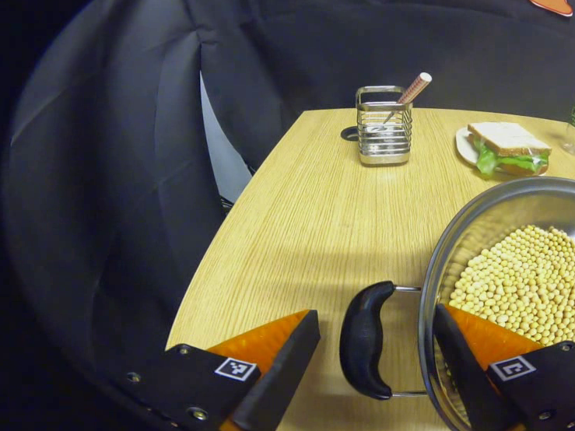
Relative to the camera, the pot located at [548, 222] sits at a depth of 5 inches.
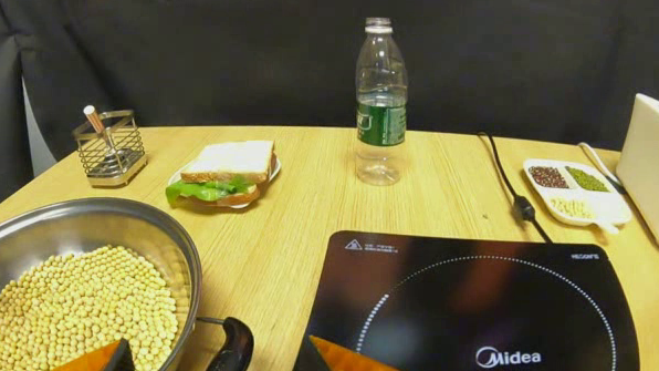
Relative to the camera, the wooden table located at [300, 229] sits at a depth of 15 inches.
